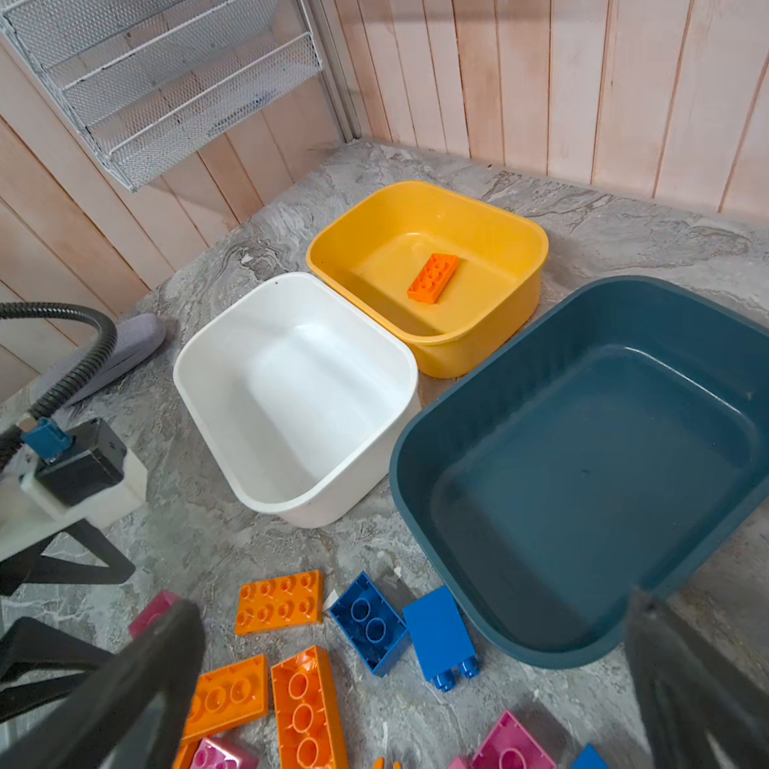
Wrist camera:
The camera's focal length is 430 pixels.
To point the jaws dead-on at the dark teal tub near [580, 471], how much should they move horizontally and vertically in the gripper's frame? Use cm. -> Right 12.8 cm and down 10.8 cm.
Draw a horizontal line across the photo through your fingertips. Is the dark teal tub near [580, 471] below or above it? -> Above.
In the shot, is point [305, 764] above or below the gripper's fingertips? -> Below.
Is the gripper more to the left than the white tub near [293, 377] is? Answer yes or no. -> No.
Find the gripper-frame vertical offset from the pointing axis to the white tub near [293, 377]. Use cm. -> Down 11.6 cm.
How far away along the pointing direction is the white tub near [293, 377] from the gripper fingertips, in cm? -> About 34.3 cm.
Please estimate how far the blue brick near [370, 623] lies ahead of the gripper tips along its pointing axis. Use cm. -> About 11.7 cm.
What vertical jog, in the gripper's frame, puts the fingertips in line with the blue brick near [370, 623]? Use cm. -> Down 16.6 cm.
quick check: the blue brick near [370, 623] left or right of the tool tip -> Left.
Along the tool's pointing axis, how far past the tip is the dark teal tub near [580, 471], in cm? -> About 18.5 cm.
